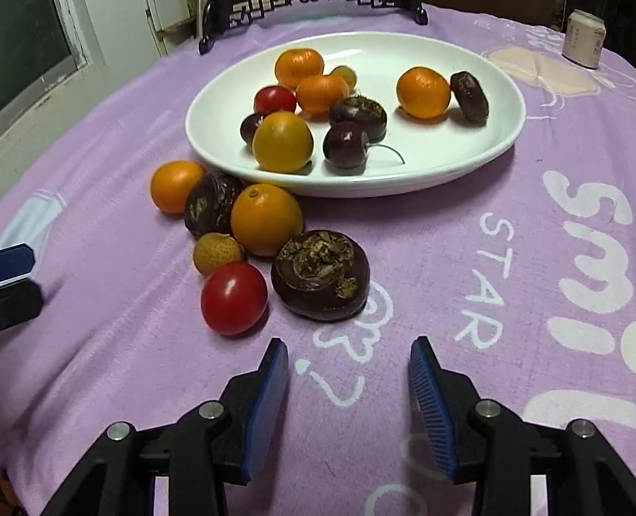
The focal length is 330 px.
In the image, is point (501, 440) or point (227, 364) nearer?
point (501, 440)

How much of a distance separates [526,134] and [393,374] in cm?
21.9

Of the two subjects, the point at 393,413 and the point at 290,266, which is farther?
the point at 290,266

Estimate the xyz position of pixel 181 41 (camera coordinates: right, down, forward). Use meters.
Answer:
(-0.678, -1.019, 1.241)

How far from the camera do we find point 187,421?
0.073 m

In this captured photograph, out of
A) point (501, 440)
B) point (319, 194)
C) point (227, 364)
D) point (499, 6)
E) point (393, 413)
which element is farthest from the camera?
point (499, 6)

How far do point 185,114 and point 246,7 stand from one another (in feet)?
1.154

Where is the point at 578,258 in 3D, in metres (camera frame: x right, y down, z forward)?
(0.143, 0.000, 0.143)

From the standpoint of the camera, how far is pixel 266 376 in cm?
9.8

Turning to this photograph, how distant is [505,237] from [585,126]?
0.189 meters

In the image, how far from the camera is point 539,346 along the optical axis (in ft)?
0.399

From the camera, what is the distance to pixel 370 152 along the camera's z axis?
8.13 inches

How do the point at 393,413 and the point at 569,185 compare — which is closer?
the point at 393,413

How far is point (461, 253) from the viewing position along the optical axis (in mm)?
159

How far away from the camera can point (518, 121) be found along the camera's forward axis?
0.559 feet

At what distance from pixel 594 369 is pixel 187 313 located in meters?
0.200

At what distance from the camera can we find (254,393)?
89 mm

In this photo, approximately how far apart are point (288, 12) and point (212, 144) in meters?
0.461

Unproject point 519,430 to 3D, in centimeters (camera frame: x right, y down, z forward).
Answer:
(4.8, 4.2, 6.1)

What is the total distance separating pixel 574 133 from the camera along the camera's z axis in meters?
0.211

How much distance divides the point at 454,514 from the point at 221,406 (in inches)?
3.67

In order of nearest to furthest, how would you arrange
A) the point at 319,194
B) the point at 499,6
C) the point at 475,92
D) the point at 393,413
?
the point at 393,413 < the point at 319,194 < the point at 475,92 < the point at 499,6

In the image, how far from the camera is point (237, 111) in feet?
0.855
